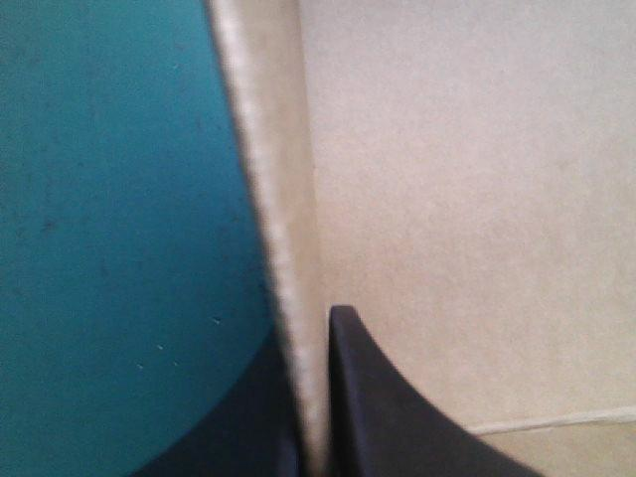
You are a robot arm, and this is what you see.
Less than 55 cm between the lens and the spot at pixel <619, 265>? Yes.
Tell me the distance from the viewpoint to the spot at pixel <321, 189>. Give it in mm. It's roughly 232 mm from the lens.
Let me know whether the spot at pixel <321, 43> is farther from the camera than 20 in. No.
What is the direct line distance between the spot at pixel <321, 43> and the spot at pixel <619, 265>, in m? They're about 0.171 m apart.
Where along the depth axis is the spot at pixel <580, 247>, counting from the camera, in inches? Maybe 9.0 in.
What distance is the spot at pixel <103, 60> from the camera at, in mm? It's about 236 mm away.
